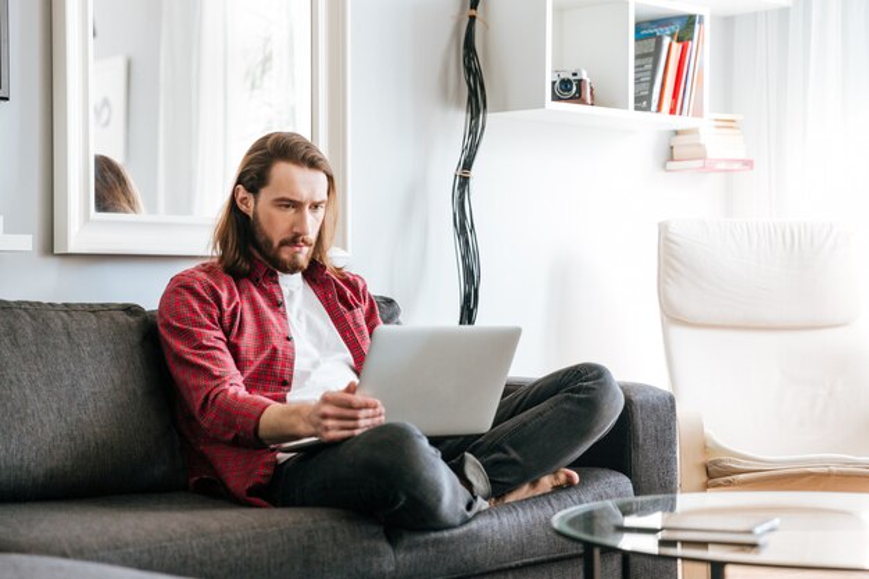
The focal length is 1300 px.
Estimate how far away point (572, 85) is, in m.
3.594
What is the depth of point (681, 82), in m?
3.822
